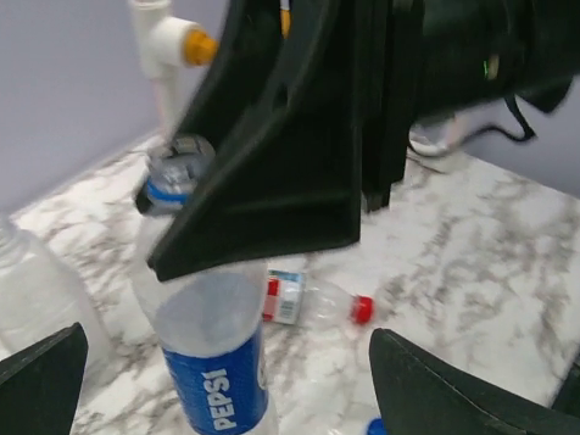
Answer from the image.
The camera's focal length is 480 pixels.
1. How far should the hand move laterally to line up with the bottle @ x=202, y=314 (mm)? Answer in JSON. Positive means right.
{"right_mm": -13}
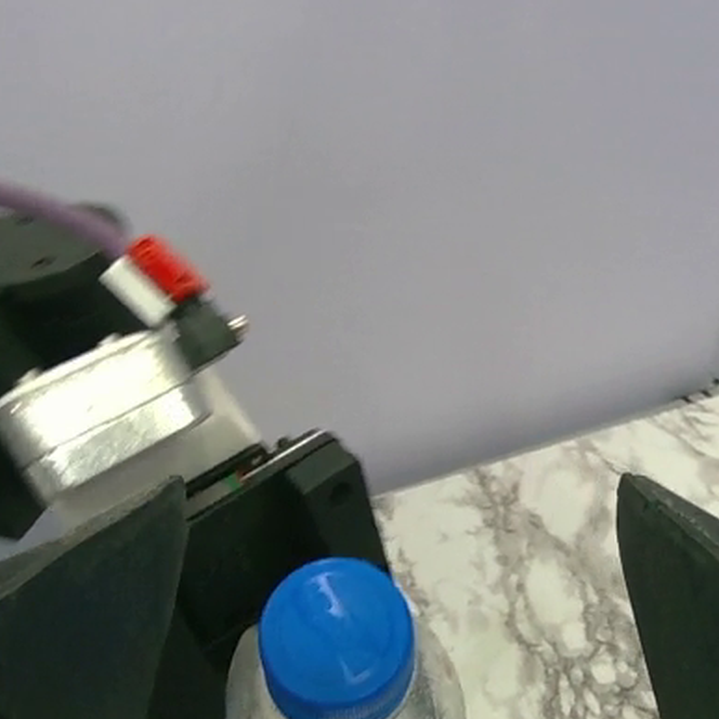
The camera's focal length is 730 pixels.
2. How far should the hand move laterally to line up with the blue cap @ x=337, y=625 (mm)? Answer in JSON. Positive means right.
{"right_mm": -11}
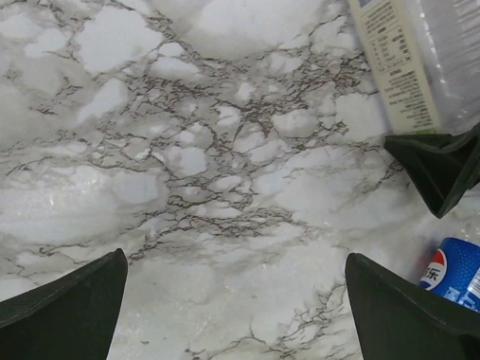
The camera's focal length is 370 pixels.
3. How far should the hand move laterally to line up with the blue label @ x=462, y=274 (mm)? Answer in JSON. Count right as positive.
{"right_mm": 179}
